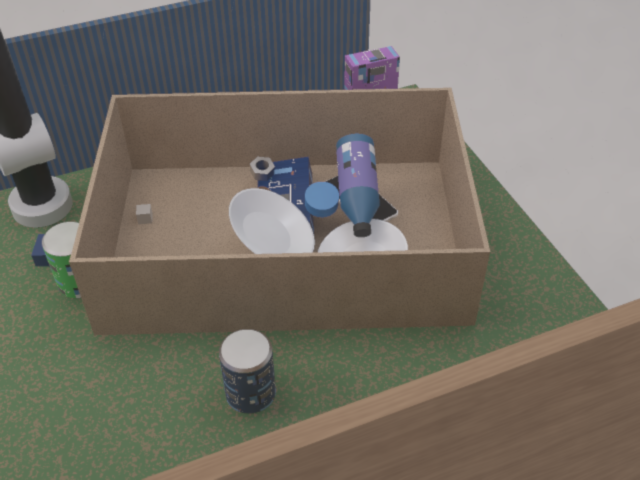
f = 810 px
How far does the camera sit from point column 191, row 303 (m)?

1.22

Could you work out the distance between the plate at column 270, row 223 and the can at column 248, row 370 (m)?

0.32

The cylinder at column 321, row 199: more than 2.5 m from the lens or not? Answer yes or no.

no

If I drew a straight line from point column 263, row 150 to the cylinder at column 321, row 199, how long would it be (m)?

0.21

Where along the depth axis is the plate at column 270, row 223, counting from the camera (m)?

1.34

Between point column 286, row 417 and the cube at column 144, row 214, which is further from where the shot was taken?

cube at column 144, row 214

